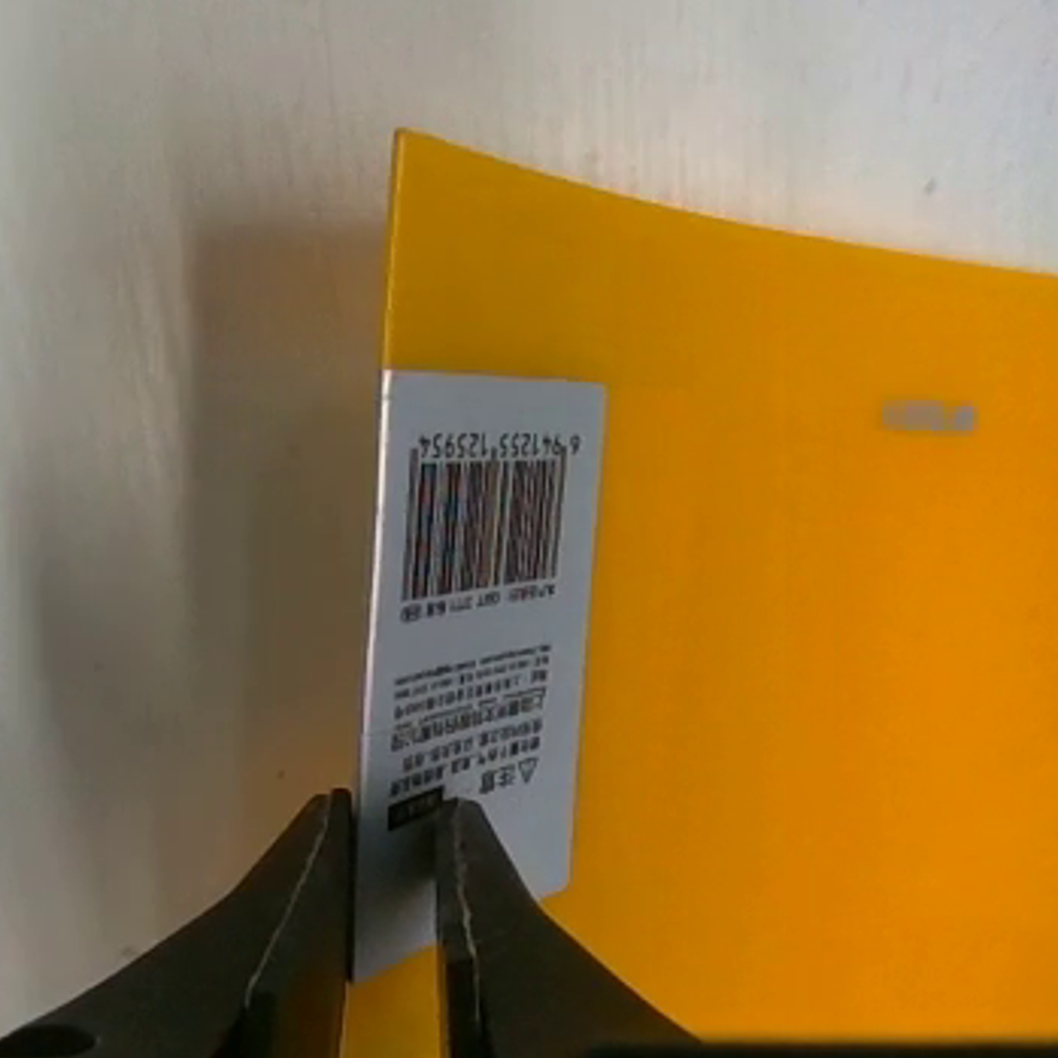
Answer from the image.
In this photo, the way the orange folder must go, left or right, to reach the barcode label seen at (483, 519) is left.
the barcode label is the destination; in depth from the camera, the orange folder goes closer
